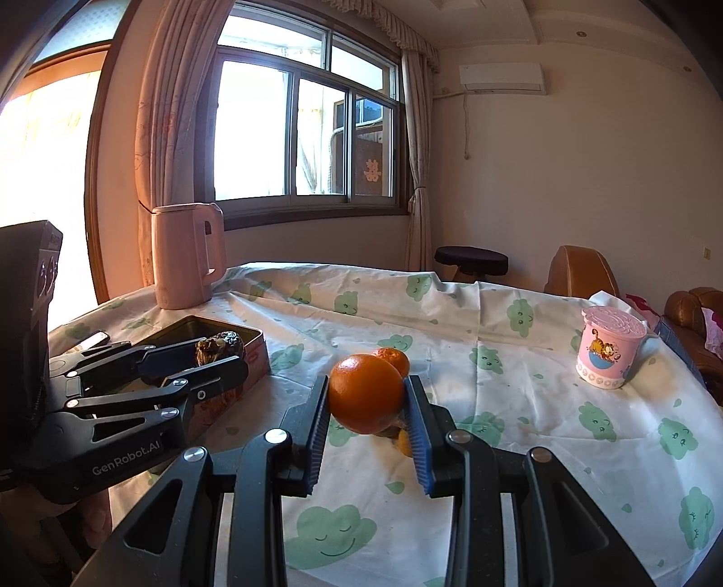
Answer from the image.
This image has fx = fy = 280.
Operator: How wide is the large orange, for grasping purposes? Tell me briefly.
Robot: Around 3.1 cm, I'd say.
